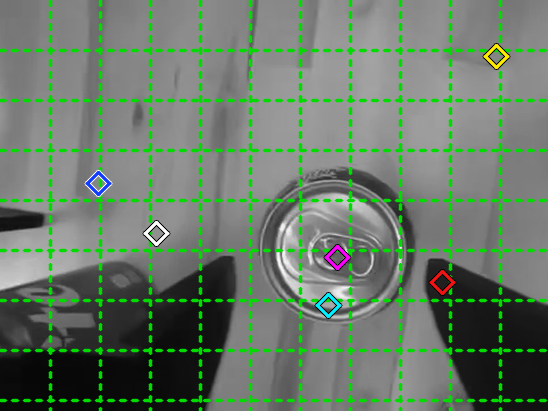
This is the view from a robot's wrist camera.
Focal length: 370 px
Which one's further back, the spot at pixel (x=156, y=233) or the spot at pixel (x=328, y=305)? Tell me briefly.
The spot at pixel (x=156, y=233) is the more distant one.

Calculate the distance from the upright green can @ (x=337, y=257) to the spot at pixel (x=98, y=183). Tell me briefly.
Looks like 22.8 cm.

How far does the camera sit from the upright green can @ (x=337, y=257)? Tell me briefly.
It's 13.6 cm away.

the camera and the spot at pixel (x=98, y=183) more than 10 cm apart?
yep

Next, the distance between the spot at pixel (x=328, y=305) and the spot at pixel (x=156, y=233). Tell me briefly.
18.5 cm

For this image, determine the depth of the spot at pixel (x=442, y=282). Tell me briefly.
The spot at pixel (x=442, y=282) sits about 9.4 cm away.

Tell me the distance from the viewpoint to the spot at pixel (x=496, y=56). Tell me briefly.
Maybe 23.1 cm.

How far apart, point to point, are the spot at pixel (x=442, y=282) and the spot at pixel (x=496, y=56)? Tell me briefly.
Around 20.6 cm.

